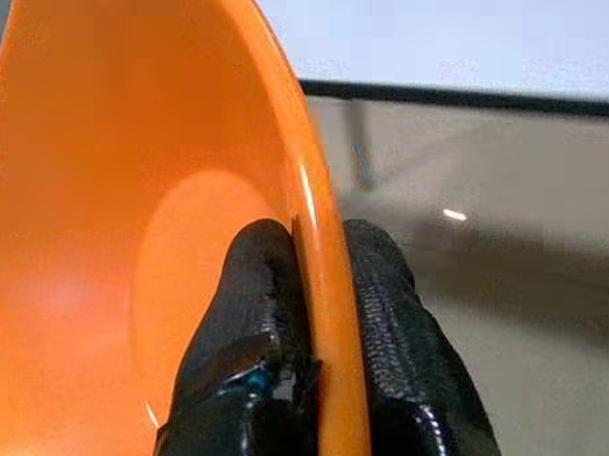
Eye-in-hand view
**Question:** Compute the depth of pixel (78, 280) in camera coordinates. [cm] Roughly is fine.
**Answer:** ~18 cm

**Question:** Tell me whether pixel (214, 229) is closer to the camera than pixel (313, 198). (Y/N)
**Answer:** N

**Question:** which one is more distant pixel (321, 289) or pixel (34, 38)
**Answer:** pixel (34, 38)

**Question:** Pixel (276, 47) is how far from the camera, in cm? Roughly is fine.
**Answer:** ~7 cm

**Question:** From where this photo was taken, how far away is pixel (273, 286), in cm? Roughly is fine.
**Answer:** ~7 cm

**Question:** How far is pixel (321, 289) from pixel (214, 229), in cm? Roughly is fine.
**Answer:** ~7 cm

